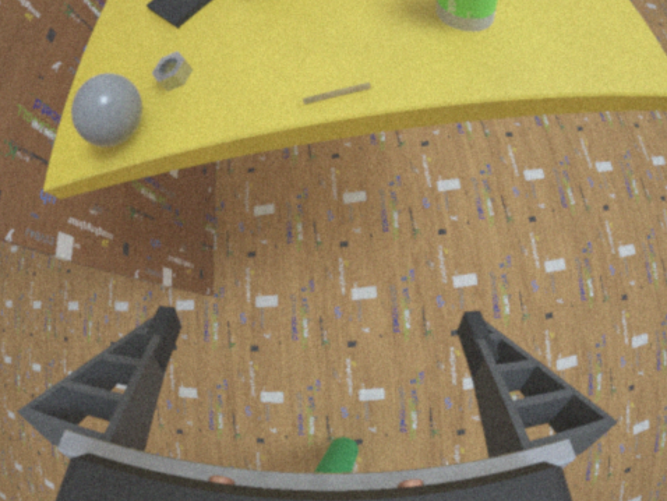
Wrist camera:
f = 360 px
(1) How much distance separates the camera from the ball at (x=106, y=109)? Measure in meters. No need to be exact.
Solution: Around 0.23 m.
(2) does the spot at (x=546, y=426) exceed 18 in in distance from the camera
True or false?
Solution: true
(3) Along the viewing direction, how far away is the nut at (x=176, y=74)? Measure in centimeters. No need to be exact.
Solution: That's 27 cm.
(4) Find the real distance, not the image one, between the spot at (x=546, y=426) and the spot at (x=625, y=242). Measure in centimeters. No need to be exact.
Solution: It comes to 66 cm.
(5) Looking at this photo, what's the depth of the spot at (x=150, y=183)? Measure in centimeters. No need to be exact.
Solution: The camera is 85 cm from the spot at (x=150, y=183).
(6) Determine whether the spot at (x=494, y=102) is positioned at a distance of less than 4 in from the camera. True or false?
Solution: false
